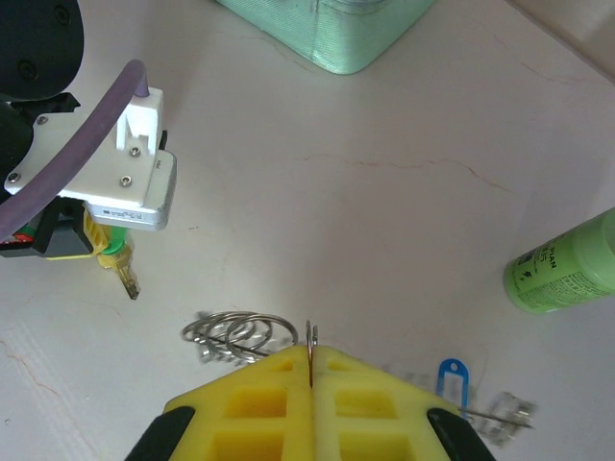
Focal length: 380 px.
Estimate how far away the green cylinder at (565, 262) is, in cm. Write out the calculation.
Real size ≈ 4.7 cm
Endpoints: (554, 238), (585, 301)
Size in pixels = √((585 - 554)² + (301 - 238)²) = 70 px
Depth = focal length × real size / size in pixels = 380 × 4.7 / 70 = 25.5 cm
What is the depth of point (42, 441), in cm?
24.7
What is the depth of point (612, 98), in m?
0.42
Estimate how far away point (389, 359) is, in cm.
28.8
